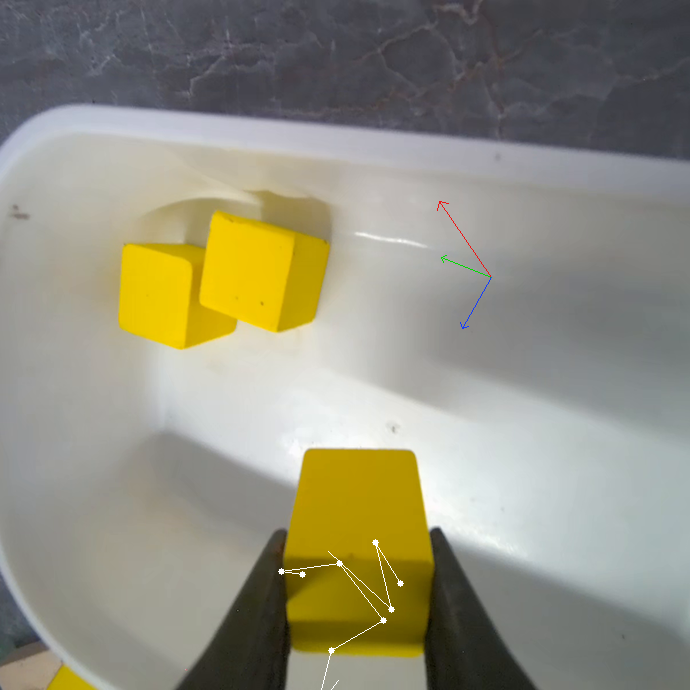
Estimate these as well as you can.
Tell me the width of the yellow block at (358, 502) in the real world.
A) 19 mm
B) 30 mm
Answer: B)
